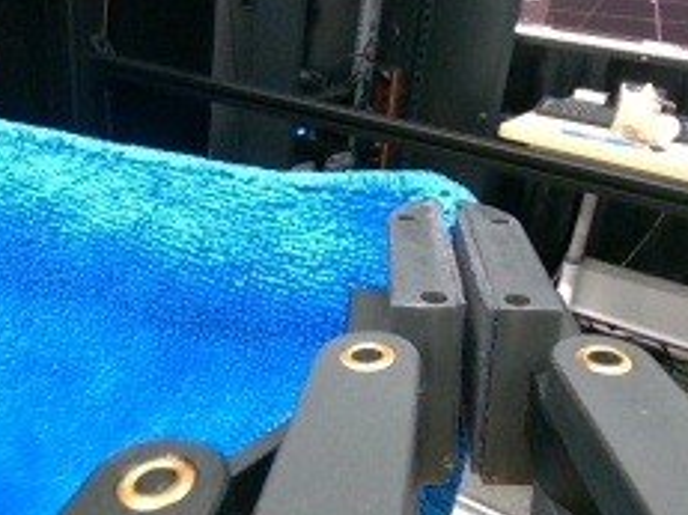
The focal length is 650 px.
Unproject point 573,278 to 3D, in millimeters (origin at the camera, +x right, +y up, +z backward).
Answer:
(551, -50, -1514)

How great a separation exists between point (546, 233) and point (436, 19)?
0.703 meters

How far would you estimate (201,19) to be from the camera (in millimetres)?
1491

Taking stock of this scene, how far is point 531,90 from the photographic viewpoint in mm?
1841

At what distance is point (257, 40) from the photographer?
147.1cm

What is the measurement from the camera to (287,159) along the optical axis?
153.3cm

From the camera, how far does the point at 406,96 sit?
196.1 cm

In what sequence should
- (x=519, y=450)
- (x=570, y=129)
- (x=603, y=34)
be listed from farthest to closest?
1. (x=603, y=34)
2. (x=570, y=129)
3. (x=519, y=450)

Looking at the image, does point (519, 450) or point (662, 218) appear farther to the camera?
point (662, 218)

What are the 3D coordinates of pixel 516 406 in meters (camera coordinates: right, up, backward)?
(0.022, -0.019, -0.080)

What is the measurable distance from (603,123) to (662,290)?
0.491 meters

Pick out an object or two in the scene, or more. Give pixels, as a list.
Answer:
- towel [34, 293]

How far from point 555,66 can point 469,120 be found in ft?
1.537

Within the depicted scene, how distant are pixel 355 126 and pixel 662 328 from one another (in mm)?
931

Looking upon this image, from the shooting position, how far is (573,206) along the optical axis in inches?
72.34

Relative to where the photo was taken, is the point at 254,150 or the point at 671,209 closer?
the point at 671,209

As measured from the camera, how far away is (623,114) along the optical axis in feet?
3.587

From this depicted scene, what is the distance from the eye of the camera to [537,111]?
1.258 meters
